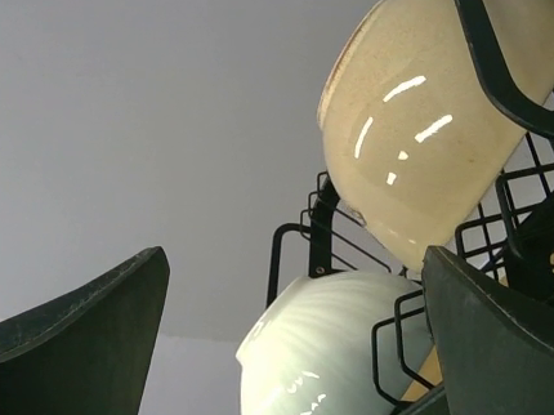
**Approach-axis distance from fingertips to the beige bowl near (415, 137), please.
A: 7.0 centimeters
B: 14.8 centimeters
C: 3.3 centimeters**
C

**Is the robot's tool lined up with the beige bowl near (415, 137), allowing 1.9 centimeters of error?
A: No
B: Yes**
A

**In 3D, how far are the fingertips from the white bowl near (315, 410)?
A: 8.2 centimeters
B: 14.8 centimeters**
A

